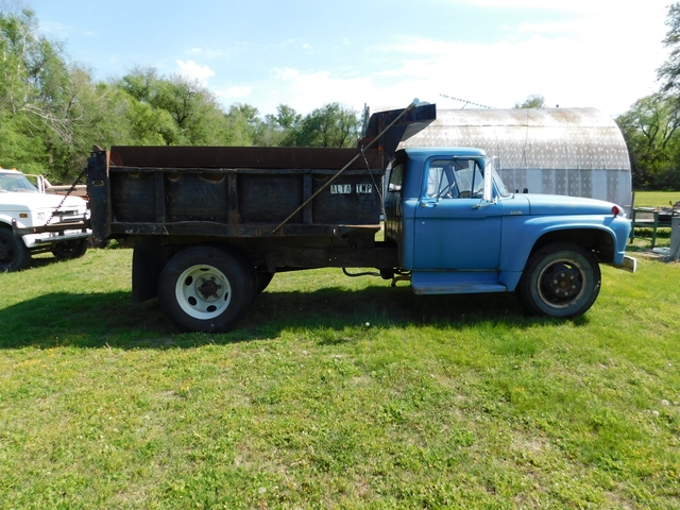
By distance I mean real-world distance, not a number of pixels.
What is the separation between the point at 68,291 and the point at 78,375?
3.78m

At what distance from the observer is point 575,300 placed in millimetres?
5375

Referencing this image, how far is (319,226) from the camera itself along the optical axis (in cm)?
496

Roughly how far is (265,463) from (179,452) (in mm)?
601

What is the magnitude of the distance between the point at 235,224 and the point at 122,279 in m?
4.31

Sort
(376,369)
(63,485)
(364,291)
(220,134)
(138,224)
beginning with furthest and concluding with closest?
1. (220,134)
2. (364,291)
3. (138,224)
4. (376,369)
5. (63,485)

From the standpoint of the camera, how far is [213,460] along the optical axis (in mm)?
2822

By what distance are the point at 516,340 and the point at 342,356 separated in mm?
1856

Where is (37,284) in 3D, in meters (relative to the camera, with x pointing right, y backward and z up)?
(-5.38, -7.86, -0.52)

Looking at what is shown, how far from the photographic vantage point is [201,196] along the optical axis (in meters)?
4.95

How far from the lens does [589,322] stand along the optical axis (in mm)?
5270

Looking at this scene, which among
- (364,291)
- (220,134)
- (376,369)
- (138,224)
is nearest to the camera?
(376,369)

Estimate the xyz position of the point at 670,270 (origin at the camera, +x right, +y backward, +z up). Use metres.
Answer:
(6.41, -8.55, -0.30)

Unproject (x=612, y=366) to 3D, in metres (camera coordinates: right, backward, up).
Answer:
(2.56, -4.14, -1.04)

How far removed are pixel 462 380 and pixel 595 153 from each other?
13.2m

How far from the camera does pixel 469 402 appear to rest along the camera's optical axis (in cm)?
353

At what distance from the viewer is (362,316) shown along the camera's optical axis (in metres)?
5.64

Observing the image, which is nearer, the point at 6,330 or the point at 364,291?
the point at 6,330

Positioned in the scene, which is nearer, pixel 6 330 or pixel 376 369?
pixel 376 369

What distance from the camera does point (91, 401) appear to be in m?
3.60

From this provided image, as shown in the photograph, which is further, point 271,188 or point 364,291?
point 364,291

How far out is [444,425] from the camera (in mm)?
3217

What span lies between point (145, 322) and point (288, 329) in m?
1.93
